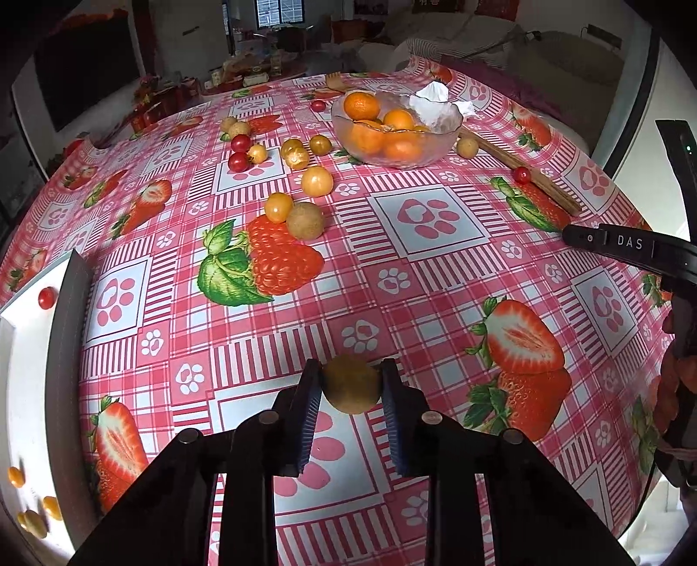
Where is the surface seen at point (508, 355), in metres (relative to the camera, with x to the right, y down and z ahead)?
(0.089, 0.033, 0.131)

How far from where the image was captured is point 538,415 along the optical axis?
0.11 metres

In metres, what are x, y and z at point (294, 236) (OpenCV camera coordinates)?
(-0.036, -0.039, 0.165)

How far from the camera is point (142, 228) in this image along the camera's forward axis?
0.19 meters

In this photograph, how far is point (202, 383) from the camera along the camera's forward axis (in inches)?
4.86

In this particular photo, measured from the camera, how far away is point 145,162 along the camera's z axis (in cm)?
27.5

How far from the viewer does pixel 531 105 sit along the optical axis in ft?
1.96

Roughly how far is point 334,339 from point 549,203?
0.26 metres

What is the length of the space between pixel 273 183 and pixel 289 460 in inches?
8.44

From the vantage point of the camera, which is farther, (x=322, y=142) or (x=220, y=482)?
(x=322, y=142)

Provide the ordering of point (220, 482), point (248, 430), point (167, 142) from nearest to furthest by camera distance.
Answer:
point (248, 430) → point (220, 482) → point (167, 142)

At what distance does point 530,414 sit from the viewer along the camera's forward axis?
0.369ft

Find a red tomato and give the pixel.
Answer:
(47, 298)

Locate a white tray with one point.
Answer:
(26, 392)

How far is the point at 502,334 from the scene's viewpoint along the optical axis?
0.14 metres

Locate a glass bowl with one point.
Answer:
(440,120)

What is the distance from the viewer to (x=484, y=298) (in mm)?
151

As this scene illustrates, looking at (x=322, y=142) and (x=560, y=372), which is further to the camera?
(x=322, y=142)

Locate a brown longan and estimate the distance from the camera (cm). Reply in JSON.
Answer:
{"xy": [352, 385], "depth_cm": 10.5}

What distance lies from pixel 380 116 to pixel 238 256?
0.21 m

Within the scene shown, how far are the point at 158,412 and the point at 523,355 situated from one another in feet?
0.69
